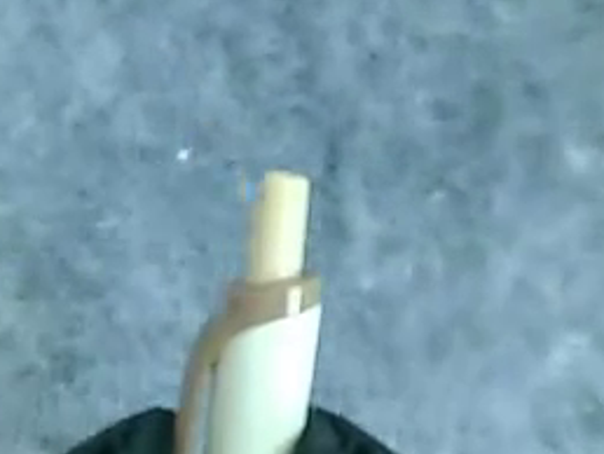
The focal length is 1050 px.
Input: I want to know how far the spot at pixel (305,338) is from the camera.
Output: 11.9 cm
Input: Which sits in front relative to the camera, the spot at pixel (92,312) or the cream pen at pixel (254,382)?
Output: the cream pen at pixel (254,382)
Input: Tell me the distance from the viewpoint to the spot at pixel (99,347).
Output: 14.6 cm
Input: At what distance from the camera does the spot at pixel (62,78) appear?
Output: 13.9 cm
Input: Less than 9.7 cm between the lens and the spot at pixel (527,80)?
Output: no
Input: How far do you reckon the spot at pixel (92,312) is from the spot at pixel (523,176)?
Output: 6.2 cm
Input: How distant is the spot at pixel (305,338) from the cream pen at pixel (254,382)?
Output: 0.8 cm
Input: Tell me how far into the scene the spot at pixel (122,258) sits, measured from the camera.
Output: 14.4 cm
